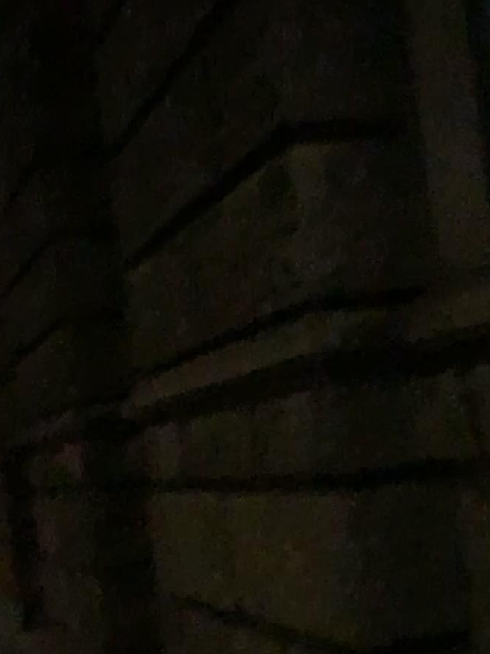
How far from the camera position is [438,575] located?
135 inches

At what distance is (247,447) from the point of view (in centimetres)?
400

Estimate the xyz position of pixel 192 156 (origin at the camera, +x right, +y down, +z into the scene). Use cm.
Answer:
(-19, -61, 435)

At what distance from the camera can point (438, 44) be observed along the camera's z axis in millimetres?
3630

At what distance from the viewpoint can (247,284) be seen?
3.98m

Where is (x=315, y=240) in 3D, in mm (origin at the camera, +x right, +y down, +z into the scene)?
(208, -256, 3561)

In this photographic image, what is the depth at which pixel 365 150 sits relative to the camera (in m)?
3.56

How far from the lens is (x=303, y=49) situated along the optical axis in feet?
11.5

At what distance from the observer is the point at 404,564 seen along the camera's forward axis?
3387mm

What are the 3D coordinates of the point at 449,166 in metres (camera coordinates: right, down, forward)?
(0.61, -0.47, 3.59)

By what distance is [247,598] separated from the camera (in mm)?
4197

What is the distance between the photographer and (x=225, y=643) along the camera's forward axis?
4.51 metres
